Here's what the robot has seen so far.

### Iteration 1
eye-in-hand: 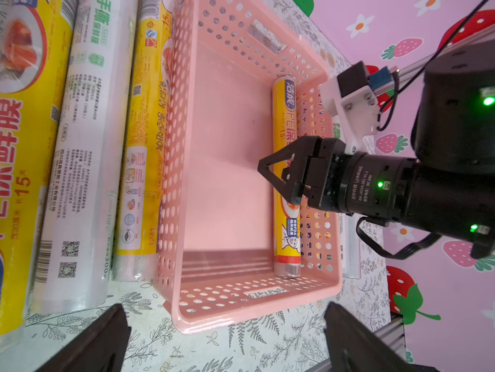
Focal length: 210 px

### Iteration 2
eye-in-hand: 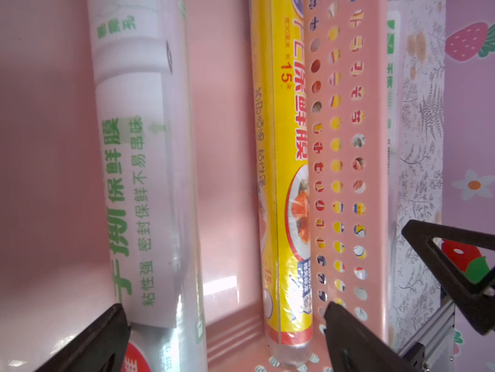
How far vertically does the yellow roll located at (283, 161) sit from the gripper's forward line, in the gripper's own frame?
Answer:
Up: 3.8 cm
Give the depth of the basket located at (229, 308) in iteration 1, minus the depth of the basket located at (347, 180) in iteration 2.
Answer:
3.3 cm

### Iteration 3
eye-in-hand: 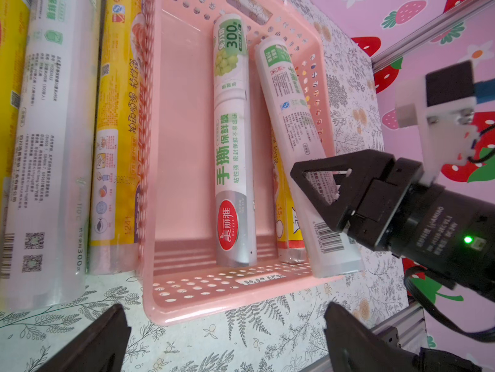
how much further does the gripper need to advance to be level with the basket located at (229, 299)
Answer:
5.2 cm
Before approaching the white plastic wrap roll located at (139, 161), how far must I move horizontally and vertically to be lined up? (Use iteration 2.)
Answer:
Left: 3.8 cm, up: 5.9 cm
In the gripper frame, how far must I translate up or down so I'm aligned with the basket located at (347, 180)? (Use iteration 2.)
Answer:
Up: 2.6 cm
